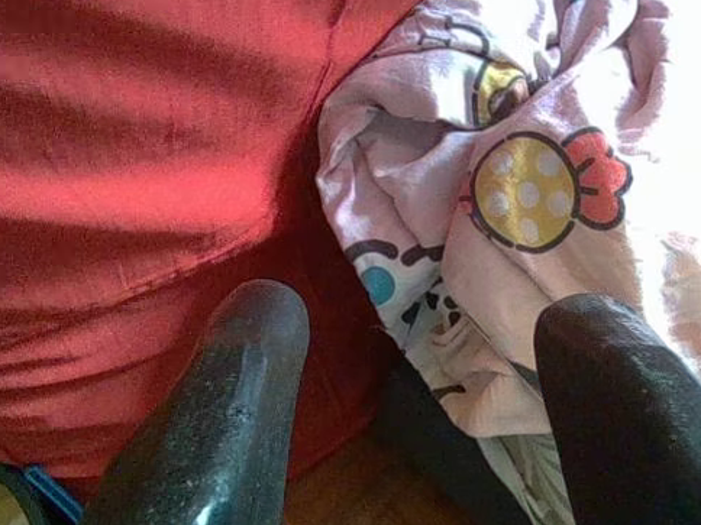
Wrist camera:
### Say the depth of the surface at <530, 255>.
34.8 cm

### What's the depth of the surface at <288, 97> in this frame?
33.6 cm

### Estimate how far the surface at <51, 399> lies from the surface at <288, 97> in the physical scene.
25.3 cm

### what depth is the surface at <51, 399> at
39.6 cm

### Let me know the depth of the surface at <16, 457>.
44.8 cm

### Is distance camera to the surface at <232, 49> smaller than 60 cm?
yes

### depth of the surface at <44, 274>
28.5 cm

### What distance is there between the surface at <16, 457> and the surface at <232, 49>?
36.7 cm

